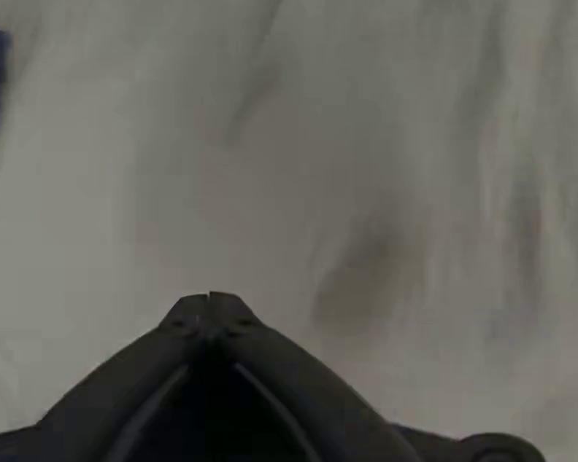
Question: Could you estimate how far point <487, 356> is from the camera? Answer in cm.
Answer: The depth is 13.5 centimetres.

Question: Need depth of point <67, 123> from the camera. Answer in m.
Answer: Roughly 0.189 metres.

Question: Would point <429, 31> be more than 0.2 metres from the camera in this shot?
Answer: no

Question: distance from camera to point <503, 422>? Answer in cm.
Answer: It's roughly 12.9 centimetres from the lens.

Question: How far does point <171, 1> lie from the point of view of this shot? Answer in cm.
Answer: Estimated at 19.1 centimetres.

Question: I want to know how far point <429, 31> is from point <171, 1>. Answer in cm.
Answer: Roughly 13.5 centimetres in a straight line.

